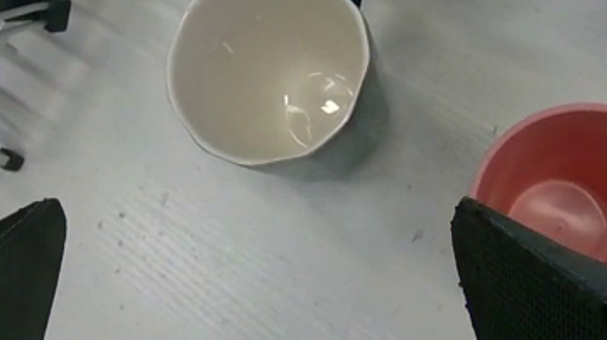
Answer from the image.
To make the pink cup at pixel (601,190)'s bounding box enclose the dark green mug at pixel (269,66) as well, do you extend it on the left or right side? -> Left
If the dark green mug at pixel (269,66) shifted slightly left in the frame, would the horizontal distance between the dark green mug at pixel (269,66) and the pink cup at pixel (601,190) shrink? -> No
